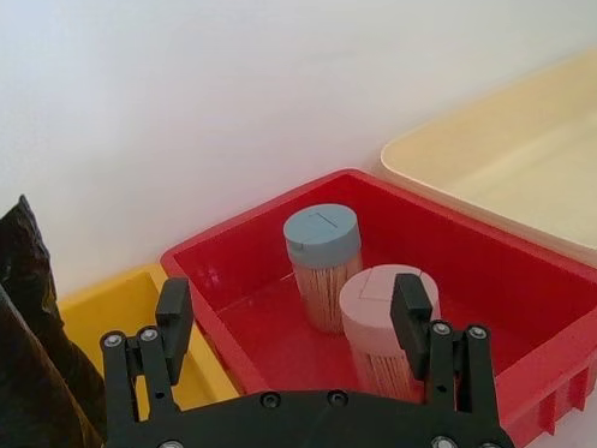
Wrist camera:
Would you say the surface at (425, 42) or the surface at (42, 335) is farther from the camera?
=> The surface at (425, 42)
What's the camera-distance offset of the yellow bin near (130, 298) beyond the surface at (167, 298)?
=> 18.8 centimeters
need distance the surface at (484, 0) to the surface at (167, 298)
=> 44.0 centimeters
